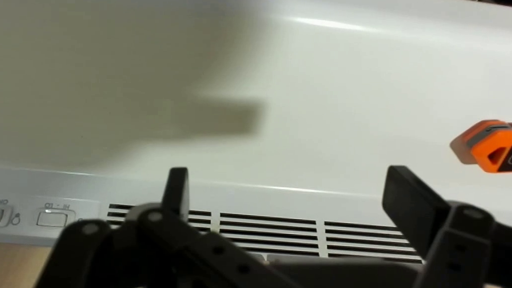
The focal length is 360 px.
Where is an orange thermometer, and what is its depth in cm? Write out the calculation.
Position in the image: (495, 145)
Edges: (493, 120), (493, 172)
Apparent span = 172 − 120 = 52 px
Physical span ≈ 4.1 cm
Distance from the camera = focal length × physical span ÷ apparent span = 360 × 4.1 ÷ 52 = 28.4 cm
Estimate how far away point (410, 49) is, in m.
0.243
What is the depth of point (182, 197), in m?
0.130
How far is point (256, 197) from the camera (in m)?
0.313
